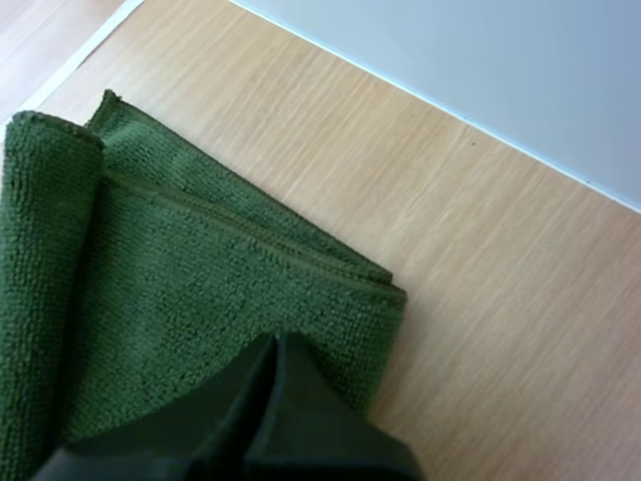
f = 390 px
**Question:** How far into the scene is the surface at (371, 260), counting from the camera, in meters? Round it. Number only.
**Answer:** 0.14

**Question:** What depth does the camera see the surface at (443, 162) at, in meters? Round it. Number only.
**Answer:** 0.14

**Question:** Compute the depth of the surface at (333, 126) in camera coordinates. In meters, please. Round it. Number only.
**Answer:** 0.16

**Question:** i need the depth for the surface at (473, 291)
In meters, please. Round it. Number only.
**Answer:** 0.13

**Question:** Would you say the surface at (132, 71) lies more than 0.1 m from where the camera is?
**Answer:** Yes

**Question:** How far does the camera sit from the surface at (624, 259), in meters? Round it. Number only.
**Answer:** 0.12

